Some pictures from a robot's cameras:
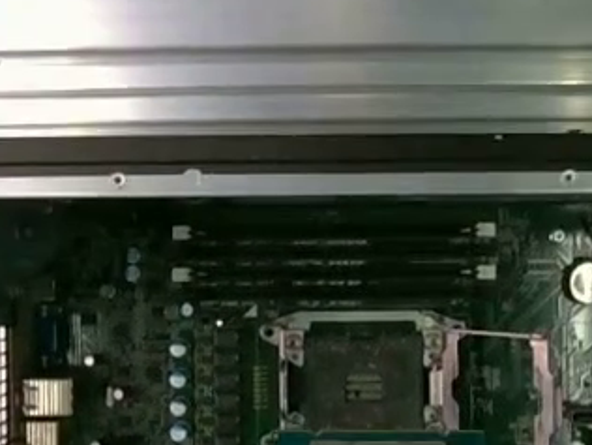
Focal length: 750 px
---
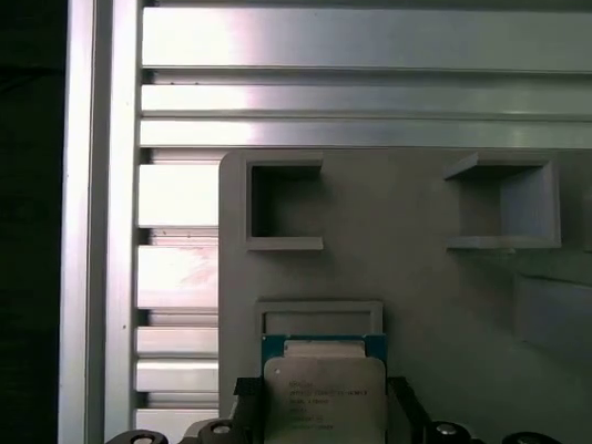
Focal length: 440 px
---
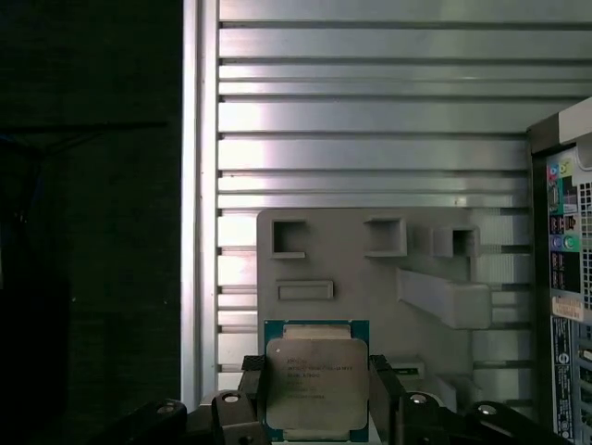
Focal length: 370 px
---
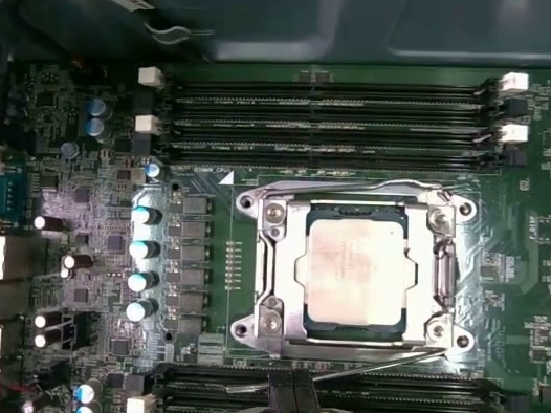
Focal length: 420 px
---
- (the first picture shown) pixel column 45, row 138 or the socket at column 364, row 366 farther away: The socket at column 364, row 366
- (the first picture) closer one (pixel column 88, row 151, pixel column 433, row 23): Pixel column 88, row 151
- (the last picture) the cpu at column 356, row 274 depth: 6.7 inches
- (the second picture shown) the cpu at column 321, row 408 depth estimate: 5.9 inches
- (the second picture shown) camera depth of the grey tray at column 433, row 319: 8.2 inches
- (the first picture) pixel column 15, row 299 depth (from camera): 13.6 inches
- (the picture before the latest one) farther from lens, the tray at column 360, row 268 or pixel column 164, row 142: Pixel column 164, row 142
